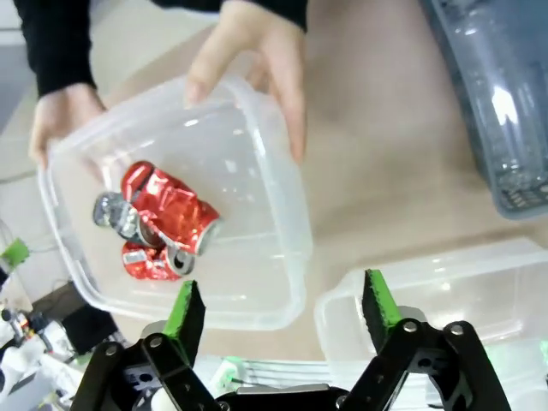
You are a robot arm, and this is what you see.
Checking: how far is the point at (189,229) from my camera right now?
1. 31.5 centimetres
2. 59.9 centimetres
1
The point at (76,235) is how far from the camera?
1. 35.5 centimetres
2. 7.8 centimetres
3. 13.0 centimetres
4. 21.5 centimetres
1
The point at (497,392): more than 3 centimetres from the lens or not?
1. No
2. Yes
2
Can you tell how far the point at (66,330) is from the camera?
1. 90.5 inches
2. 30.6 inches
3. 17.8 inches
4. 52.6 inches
4
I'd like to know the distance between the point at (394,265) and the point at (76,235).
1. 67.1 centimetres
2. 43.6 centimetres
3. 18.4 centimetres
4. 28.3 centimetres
2
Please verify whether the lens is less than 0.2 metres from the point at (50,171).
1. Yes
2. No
2
